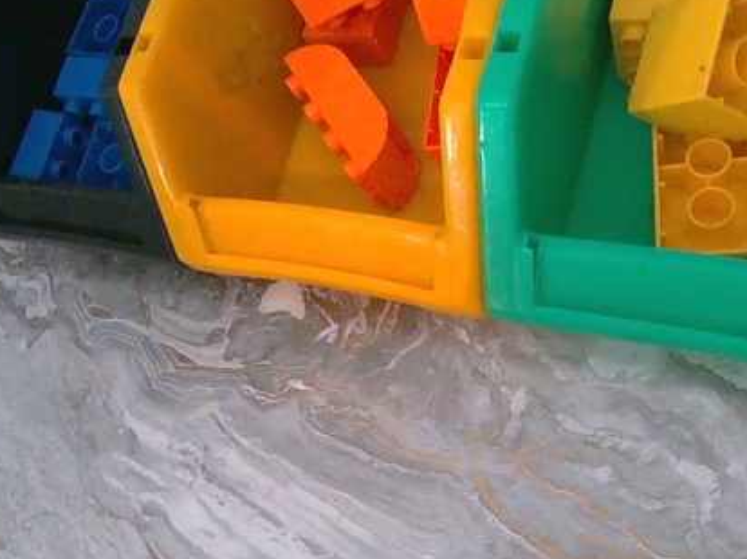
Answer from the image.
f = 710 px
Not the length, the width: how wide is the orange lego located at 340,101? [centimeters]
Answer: About 2.3 cm.
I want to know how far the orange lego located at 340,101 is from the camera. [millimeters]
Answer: About 246 mm.
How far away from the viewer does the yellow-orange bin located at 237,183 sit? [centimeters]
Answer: About 26.4 cm.
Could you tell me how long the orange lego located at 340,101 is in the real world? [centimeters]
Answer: About 6.8 cm.
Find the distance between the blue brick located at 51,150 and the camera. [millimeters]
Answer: About 297 mm.
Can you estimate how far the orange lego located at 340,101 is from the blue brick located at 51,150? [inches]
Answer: About 5.5 in.
